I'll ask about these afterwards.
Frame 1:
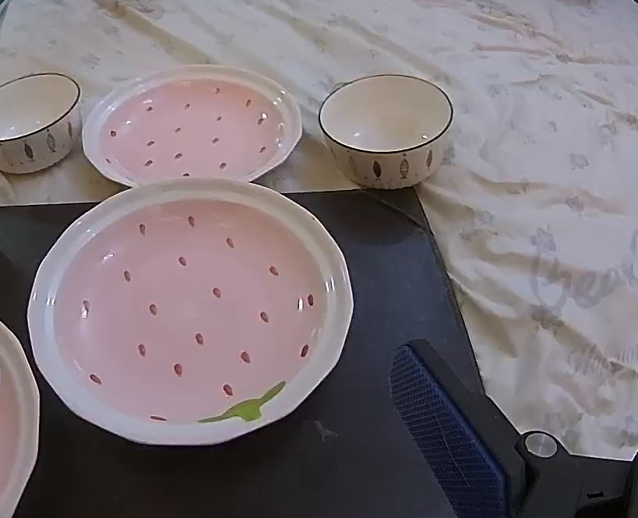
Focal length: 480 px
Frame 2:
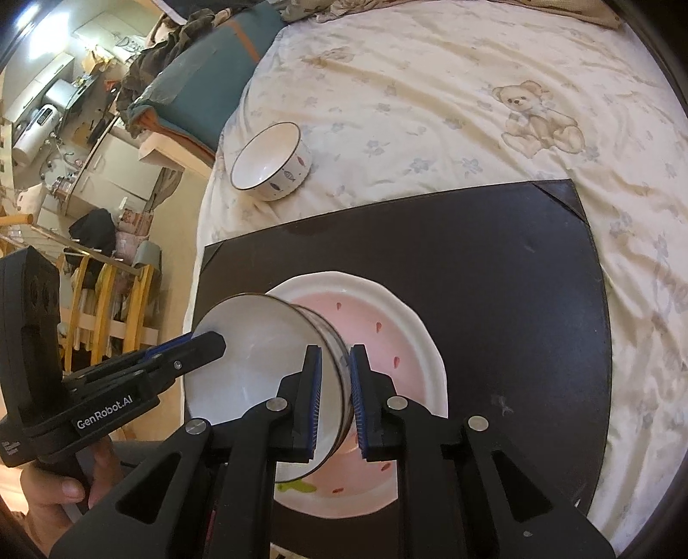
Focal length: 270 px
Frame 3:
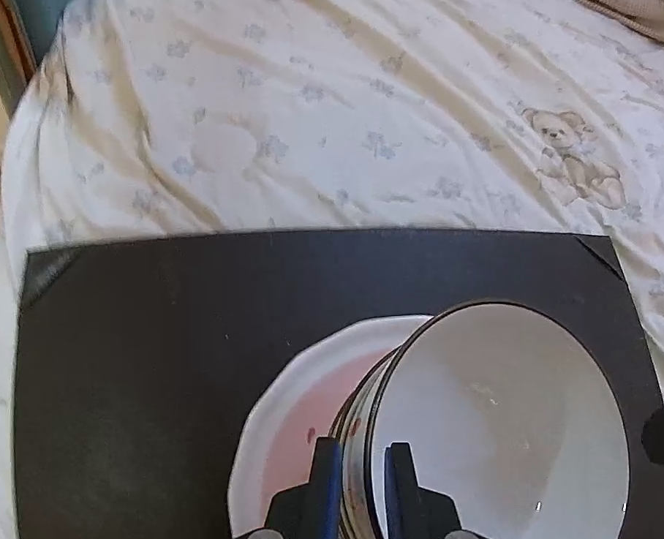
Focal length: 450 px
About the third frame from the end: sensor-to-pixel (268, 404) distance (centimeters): 24.3
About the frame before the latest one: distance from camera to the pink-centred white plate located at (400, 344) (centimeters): 18.1
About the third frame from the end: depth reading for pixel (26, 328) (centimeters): 27.5
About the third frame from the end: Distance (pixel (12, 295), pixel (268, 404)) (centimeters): 20.1
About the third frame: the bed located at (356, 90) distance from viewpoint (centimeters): 40.1
